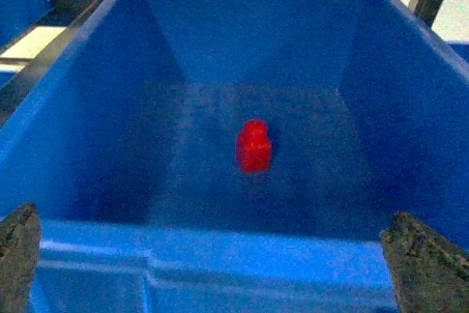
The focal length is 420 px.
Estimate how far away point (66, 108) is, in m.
0.35
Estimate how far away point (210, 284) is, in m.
0.19
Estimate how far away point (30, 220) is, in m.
0.09
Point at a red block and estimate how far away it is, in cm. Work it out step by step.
Pixel: (255, 145)
Opposite edges: (254, 119), (254, 172)
Apparent span = 172 - 119 = 53 px
Actual span: about 6.4 cm
Distance from the camera = focal length * actual span / apparent span = 420 * 6.4 / 53 = 50.7 cm
